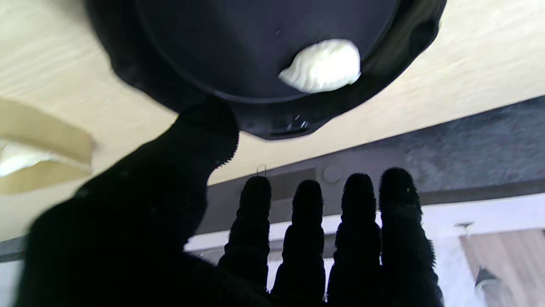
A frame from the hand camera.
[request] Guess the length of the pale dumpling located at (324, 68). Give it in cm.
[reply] ~7.1 centimetres
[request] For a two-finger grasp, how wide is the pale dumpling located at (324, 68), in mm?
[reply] ~43 millimetres
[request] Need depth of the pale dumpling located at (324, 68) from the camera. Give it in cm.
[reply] ~20.1 centimetres
